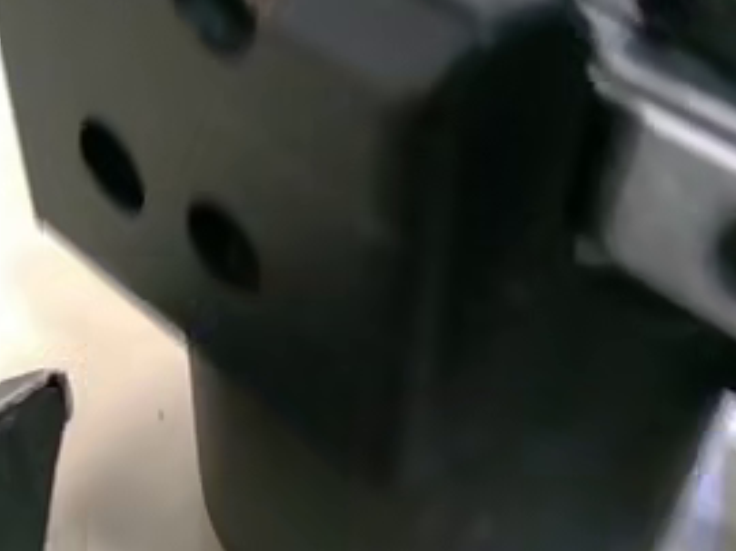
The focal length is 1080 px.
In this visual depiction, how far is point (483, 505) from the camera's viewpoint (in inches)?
3.08

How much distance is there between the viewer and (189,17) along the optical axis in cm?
6.3

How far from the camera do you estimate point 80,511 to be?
104 mm

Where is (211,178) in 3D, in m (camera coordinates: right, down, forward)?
(-0.010, -0.006, 0.068)

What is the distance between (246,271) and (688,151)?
0.097ft

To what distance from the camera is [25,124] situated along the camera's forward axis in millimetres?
83

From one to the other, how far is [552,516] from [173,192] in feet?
0.12

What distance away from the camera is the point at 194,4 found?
0.06m

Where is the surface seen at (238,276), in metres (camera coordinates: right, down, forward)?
(-0.009, 0.000, 0.073)

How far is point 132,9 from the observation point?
6.6cm

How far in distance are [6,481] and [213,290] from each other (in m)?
0.02

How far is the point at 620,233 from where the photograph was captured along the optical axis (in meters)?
0.06

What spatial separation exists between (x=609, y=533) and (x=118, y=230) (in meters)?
0.05

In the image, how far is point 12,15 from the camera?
77mm

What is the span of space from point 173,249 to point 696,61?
0.121 feet

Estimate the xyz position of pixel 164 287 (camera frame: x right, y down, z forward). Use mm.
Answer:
(-15, 1, 81)

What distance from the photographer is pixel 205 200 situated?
0.07 metres

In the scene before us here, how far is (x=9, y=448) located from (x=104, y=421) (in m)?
0.03
